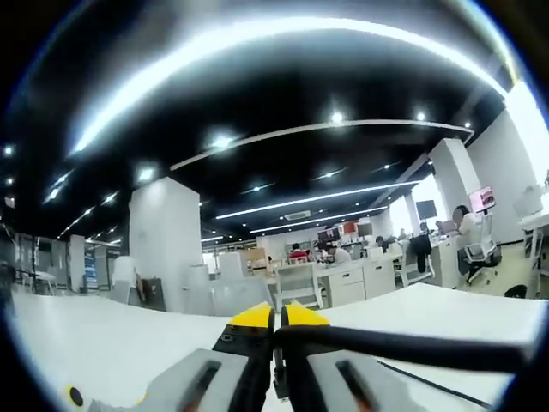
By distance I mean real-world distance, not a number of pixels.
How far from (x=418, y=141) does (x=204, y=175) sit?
4.63 m

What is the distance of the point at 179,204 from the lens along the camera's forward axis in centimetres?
279.9

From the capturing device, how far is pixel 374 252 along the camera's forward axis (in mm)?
2439

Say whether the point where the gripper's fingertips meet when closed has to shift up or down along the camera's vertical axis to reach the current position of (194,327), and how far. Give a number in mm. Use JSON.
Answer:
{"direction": "down", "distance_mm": 376}

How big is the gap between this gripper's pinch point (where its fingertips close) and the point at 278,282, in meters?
1.88

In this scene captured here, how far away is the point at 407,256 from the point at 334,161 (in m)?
2.57

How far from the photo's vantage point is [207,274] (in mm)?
2362

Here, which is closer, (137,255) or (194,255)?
(137,255)

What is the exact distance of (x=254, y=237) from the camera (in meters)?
5.24

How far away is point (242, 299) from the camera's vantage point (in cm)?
89.3

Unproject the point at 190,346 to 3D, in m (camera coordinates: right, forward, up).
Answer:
(-0.253, 0.384, -0.377)

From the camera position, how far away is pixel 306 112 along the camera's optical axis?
2.20 metres

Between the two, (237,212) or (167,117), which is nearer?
(167,117)

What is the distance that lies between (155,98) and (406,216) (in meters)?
6.51

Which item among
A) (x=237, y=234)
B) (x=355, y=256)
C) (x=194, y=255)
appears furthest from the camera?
(x=237, y=234)

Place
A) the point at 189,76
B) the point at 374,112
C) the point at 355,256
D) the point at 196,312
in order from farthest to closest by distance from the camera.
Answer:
the point at 355,256 > the point at 374,112 > the point at 189,76 > the point at 196,312

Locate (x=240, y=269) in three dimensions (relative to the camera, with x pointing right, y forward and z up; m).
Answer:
(-0.433, 2.082, -0.633)

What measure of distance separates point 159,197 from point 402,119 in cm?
407.6

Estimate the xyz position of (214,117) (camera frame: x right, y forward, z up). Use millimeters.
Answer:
(-840, 2061, 1339)

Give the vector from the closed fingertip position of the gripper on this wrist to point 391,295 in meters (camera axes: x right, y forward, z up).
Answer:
(0.448, 0.443, -0.259)

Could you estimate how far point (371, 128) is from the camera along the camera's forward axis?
2597 millimetres

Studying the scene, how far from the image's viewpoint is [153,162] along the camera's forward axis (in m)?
2.58

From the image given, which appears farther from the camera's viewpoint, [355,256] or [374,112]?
[355,256]

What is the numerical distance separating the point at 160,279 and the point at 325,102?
3336mm

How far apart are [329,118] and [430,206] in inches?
103.07

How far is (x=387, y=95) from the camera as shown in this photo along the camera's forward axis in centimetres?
179.3

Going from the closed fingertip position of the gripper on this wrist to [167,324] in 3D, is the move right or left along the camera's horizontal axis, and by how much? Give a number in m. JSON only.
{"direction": "left", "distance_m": 0.475}
